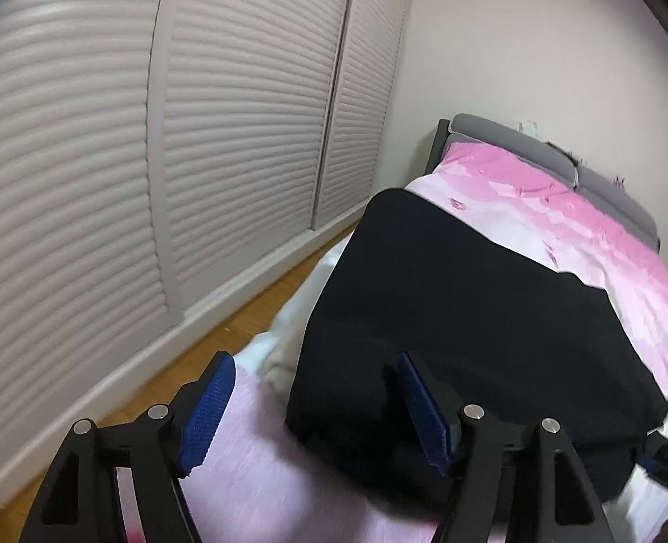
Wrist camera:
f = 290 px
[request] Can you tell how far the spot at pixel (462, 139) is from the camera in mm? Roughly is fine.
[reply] 1406 millimeters
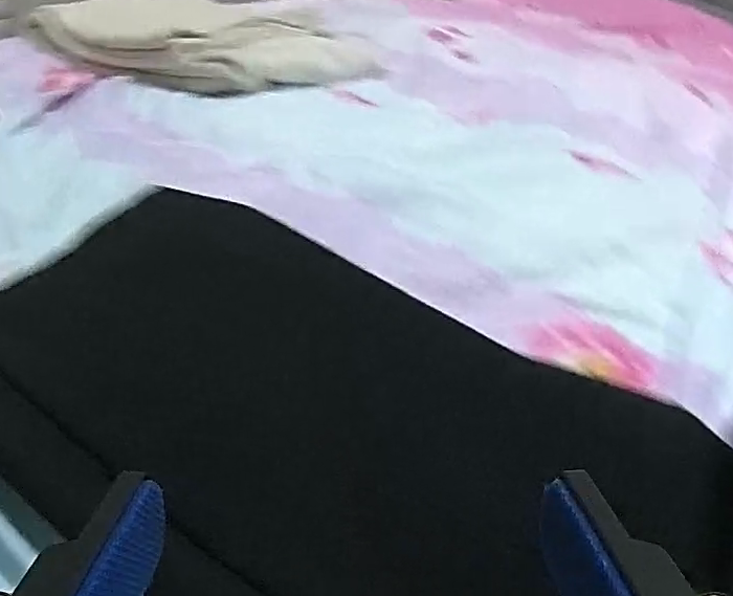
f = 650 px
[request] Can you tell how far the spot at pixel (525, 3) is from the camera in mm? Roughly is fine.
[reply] 1402 millimeters
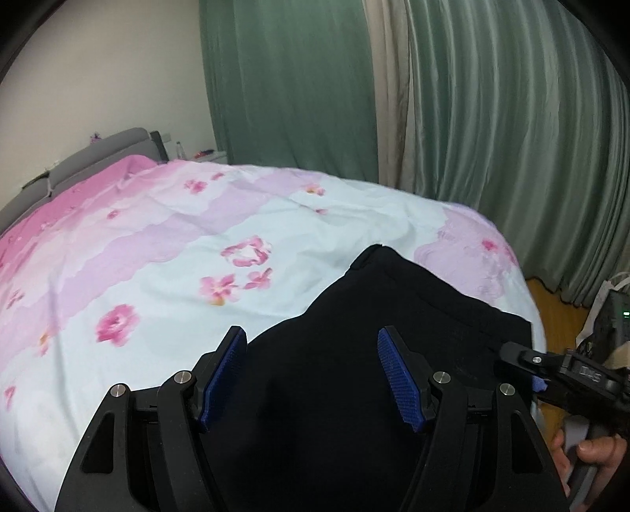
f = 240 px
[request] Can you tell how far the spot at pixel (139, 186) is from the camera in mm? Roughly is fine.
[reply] 639 millimeters
